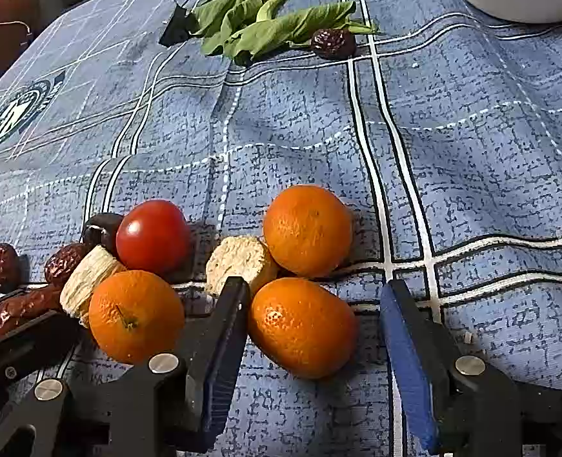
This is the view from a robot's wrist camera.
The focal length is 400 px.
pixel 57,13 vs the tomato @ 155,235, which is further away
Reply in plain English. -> Of pixel 57,13 and the tomato @ 155,235, the more distant from the viewpoint is pixel 57,13.
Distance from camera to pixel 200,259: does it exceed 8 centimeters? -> Yes.
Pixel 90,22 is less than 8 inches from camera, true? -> No.
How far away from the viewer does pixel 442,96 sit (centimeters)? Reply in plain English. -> Pixel 442,96 is at a depth of 17.4 centimeters.
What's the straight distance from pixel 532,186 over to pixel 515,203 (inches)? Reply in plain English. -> Pixel 515,203 lies at a distance from pixel 532,186 of about 0.4 inches.
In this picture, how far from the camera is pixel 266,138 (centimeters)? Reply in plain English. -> Measured from the camera, pixel 266,138 is 19.4 centimeters away.
